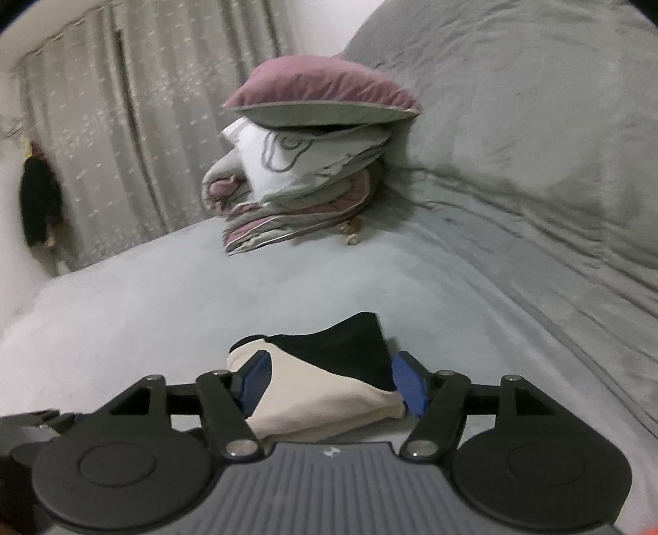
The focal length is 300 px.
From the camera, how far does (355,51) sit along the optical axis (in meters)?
0.919

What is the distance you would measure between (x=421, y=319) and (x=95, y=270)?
156.1cm

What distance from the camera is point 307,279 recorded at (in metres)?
0.612

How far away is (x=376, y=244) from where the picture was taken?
66.0 cm

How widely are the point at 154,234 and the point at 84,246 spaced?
0.808m

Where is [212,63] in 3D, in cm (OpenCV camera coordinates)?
(-94.1, -175.3, 185.6)

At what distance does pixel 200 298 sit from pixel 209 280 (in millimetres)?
82

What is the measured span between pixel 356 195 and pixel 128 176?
2.280 metres

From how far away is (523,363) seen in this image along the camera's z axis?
0.942 feet

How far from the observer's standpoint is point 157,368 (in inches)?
18.05

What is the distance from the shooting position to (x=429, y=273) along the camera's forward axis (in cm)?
48.9

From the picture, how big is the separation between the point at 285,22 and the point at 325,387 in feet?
9.011

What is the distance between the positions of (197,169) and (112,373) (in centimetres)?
216.2

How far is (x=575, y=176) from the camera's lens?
23.4cm

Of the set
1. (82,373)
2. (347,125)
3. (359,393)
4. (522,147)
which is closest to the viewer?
(359,393)

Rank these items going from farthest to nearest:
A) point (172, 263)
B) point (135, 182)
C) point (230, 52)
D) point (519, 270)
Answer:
point (135, 182) > point (230, 52) > point (172, 263) > point (519, 270)

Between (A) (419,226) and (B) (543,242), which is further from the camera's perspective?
(A) (419,226)

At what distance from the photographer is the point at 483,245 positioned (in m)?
0.448

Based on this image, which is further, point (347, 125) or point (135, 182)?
point (135, 182)

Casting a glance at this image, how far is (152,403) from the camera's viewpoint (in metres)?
0.070

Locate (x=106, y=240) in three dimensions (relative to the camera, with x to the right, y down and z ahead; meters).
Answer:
(-2.033, -0.392, 2.231)

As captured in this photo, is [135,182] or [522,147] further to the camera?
[135,182]

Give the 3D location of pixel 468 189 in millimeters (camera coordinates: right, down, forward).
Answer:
(238, -161, 474)
